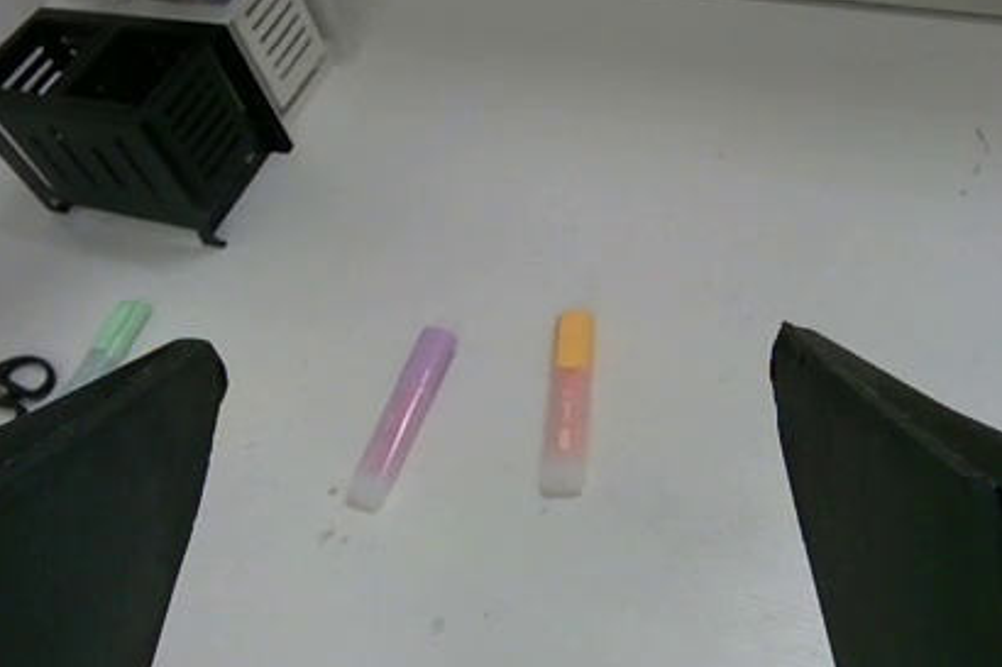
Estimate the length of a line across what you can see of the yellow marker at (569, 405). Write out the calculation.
Real size ~ 11.7 cm
Opposite edges: (560, 497), (579, 310)
Size in pixels = sqrt((579 - 560)**2 + (497 - 310)**2) = 188 px
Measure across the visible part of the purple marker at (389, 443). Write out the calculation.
Real size ~ 12.4 cm
Opposite edges: (359, 510), (442, 330)
Size in pixels = sqrt((442 - 359)**2 + (510 - 330)**2) = 198 px
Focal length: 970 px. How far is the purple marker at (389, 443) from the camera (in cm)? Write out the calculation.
Distance from the camera = focal length * real size / size in pixels = 970 * 12.4 / 198 = 60.7 cm
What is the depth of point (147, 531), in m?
0.121
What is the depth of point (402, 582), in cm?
52.9
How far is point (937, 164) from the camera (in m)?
0.636
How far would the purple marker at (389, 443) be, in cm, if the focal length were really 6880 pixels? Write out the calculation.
Distance from the camera = focal length * real size / size in pixels = 6880 * 12.4 / 198 = 430.9 cm
